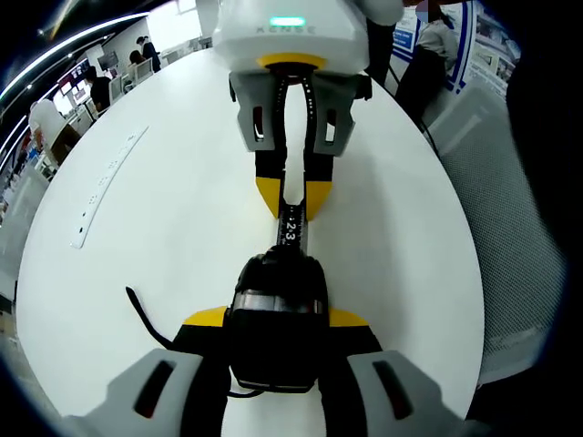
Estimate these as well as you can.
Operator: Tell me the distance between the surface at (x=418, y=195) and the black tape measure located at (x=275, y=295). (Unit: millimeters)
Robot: Around 223 millimeters.
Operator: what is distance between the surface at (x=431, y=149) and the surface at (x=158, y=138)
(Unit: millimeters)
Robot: Around 501 millimeters.
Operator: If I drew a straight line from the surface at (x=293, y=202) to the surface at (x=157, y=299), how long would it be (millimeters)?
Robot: Around 171 millimeters.
